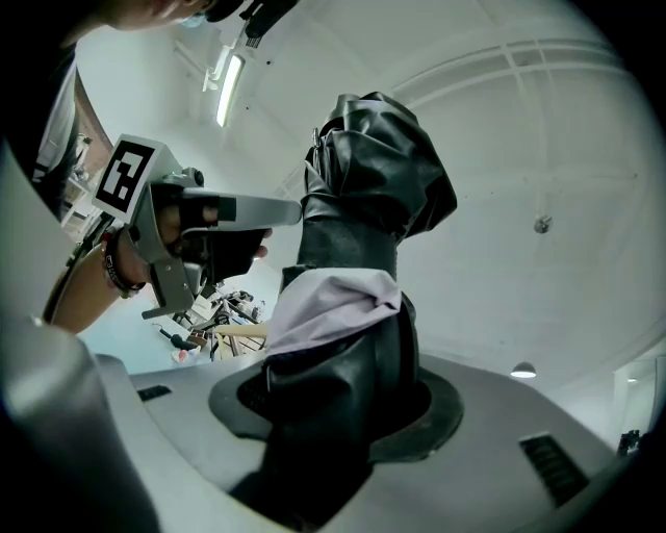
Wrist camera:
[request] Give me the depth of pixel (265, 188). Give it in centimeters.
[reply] 316.0 cm from the camera.
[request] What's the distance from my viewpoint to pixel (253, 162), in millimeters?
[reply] Roughly 2649 mm.
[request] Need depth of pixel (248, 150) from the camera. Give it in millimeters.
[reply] Pixel (248, 150) sits about 2411 mm away.
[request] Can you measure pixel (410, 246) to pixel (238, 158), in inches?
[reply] Estimated: 156.0 in.
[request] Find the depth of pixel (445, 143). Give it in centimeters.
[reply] It's 123.7 cm away.
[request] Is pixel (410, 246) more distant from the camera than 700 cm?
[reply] Nope
